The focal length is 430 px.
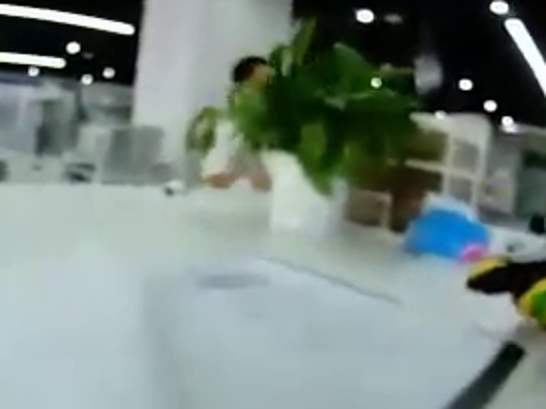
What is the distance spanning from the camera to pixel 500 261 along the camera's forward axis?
34.0 cm

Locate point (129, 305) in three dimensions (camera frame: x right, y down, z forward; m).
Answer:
(-0.100, 0.072, 0.283)

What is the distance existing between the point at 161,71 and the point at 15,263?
137.97 inches

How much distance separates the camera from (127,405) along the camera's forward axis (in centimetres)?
16.2

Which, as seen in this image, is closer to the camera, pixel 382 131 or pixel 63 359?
pixel 63 359

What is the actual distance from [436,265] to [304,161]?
0.825 ft

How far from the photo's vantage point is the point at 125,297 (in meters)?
0.296

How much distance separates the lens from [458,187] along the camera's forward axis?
75.3 cm

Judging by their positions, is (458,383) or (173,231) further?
(173,231)

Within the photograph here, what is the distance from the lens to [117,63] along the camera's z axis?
513.8 cm

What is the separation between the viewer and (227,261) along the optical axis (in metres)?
0.453

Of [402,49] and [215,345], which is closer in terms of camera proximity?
[215,345]

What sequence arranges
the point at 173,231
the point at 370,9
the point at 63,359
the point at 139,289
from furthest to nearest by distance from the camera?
the point at 370,9, the point at 173,231, the point at 139,289, the point at 63,359

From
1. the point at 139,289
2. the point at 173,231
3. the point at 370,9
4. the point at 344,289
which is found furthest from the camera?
the point at 370,9

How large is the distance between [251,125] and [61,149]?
264.0cm

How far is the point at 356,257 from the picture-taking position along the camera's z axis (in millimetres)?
567

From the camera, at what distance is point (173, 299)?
309 millimetres

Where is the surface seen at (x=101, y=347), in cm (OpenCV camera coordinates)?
(-9.3, 7.9, 21.2)

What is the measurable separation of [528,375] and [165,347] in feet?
0.812

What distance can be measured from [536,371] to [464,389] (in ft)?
0.278

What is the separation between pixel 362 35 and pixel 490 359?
15.377 ft

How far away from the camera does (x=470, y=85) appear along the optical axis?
4721 millimetres

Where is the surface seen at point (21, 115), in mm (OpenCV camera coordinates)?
(-3051, -1182, 4547)
